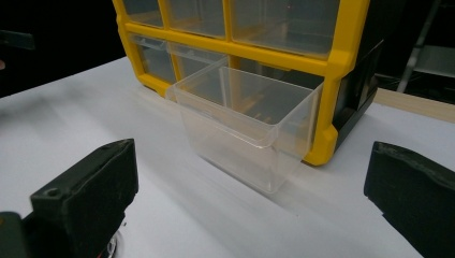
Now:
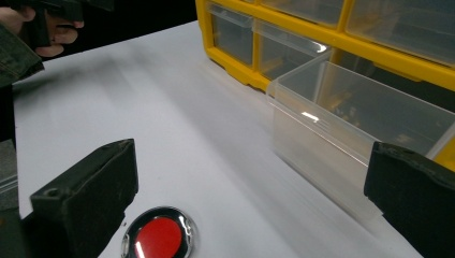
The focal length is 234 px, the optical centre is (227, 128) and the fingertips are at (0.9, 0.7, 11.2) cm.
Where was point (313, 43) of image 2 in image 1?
[215, 54]
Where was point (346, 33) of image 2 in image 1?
[233, 42]
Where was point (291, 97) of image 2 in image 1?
[190, 99]
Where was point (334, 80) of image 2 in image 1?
[240, 83]
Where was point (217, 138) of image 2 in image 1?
[146, 152]
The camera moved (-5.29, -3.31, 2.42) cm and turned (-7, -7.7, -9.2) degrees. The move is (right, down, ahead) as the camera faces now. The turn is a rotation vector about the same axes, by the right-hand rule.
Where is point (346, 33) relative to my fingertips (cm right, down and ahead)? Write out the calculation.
Same point in image 1: (233, 42)
Lens distortion: small
With the camera's turn undone = (233, 42) rotated by (7, 7.7, 9.2) degrees = (283, 11)
Parallax in x = 283 - 346 = -63 px
Pixels from centre = 283 - 227 = 56 px
Depth = (focal length * move right - pixels from centre * move ahead) / parallax = (234 * (-5.29) - 56 * 2.42) / (-63) = (-1237.86 - 135.52) / (-63) = -1373.38 / (-63) = 21.8 cm
Right of the camera = (x - centre x) * depth / focal length = (346 - 227) * 21.8 / 234 = 11.1 cm
Down from the camera = (y - centre y) * depth / focal length = (33 - 128) * 21.8 / 234 = -8.9 cm
Offset = (right, down, depth) - fingertips = (11.1, -8.9, 21.8) - (0.9, 0.7, 11.2) = (10.2, -9.6, 10.6) cm
Would closing now pinch that exact spot? no
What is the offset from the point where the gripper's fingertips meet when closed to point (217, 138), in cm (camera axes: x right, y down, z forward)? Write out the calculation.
Same point in image 1: (146, 152)
Lens distortion: small
With the camera's turn undone = (146, 152) rotated by (7, 7.7, 9.2) degrees = (179, 113)
Parallax in x = 179 - 217 = -38 px
Pixels from centre = 179 - 227 = -48 px
Depth = (focal length * move right - pixels from centre * move ahead) / parallax = (234 * (-5.29) - (-48) * 2.42) / (-38) = (-1237.86 - (-116.16)) / (-38) = -1121.7 / (-38) = 29.5 cm
Right of the camera = (x - centre x) * depth / focal length = (217 - 227) * 29.5 / 234 = -1.3 cm
Down from the camera = (y - centre y) * depth / focal length = (138 - 128) * 29.5 / 234 = 1.3 cm
Offset = (right, down, depth) - fingertips = (-1.3, 1.3, 29.5) - (0.9, 0.7, 11.2) = (-2.2, 0.6, 18.3) cm
Would closing now pinch that exact spot? no
